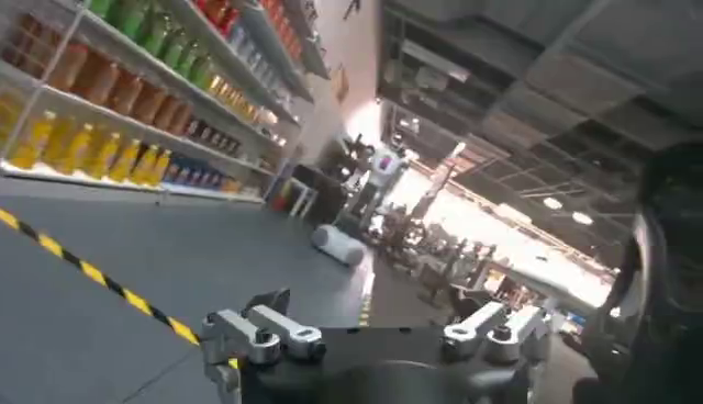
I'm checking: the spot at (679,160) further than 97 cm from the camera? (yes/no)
no

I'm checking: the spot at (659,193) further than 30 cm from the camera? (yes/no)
yes

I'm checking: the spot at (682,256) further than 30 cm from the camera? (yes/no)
yes

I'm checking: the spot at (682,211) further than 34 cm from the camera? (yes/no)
yes

